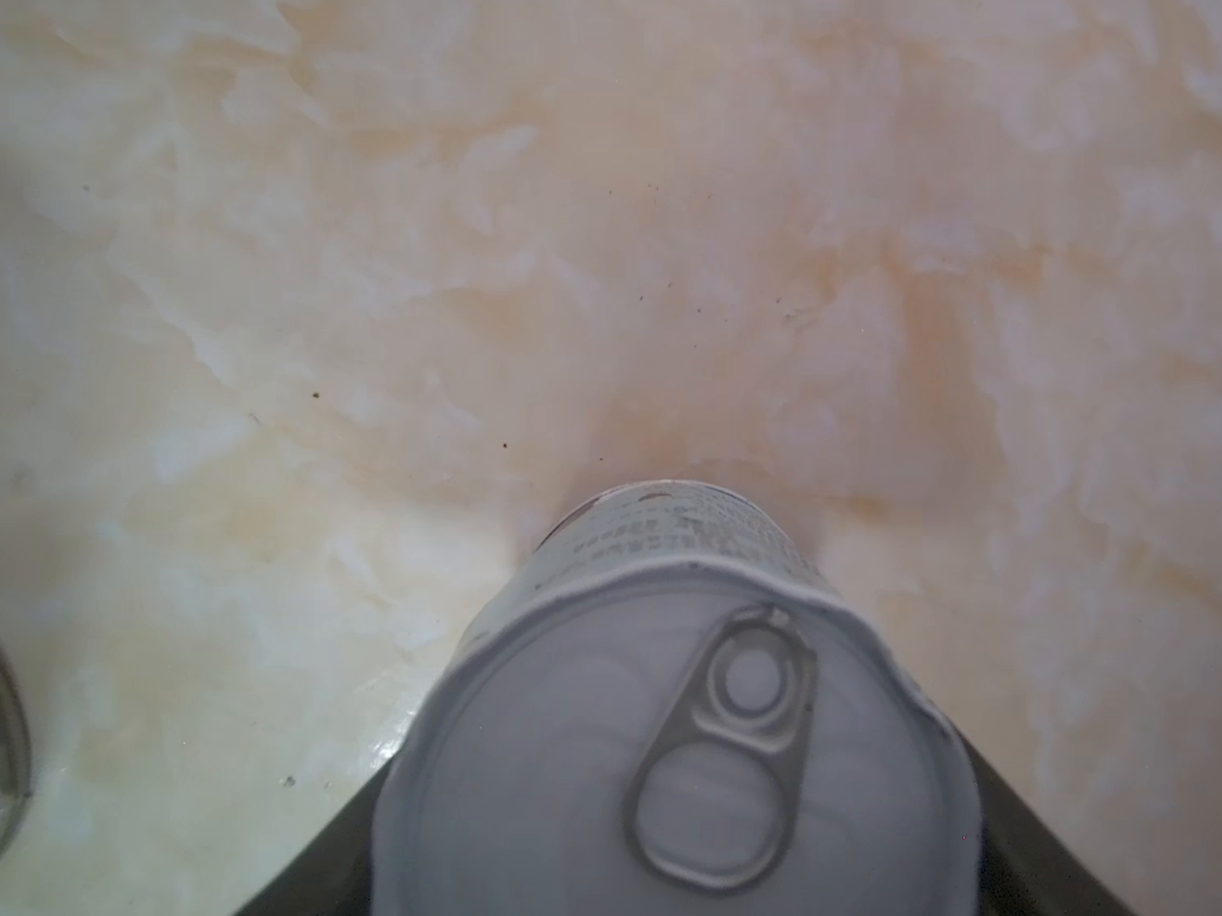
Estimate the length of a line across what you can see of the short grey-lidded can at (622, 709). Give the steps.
Physical size ≈ 6.3 cm
Edge pixels: (422, 709), (935, 709)
Apparent size = 935 - 422 = 513 px
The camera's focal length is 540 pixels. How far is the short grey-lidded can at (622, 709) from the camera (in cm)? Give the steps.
Distance from the camera = focal length · physical size / apparent size = 540 · 6.3 / 513 = 6.6 cm
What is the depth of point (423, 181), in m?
0.126
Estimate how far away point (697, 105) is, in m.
0.131
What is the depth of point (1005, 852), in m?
0.063
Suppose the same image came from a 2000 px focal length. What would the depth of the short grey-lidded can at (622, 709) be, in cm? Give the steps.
Distance from the camera = focal length · physical size / apparent size = 2000 · 6.3 / 513 = 24.6 cm
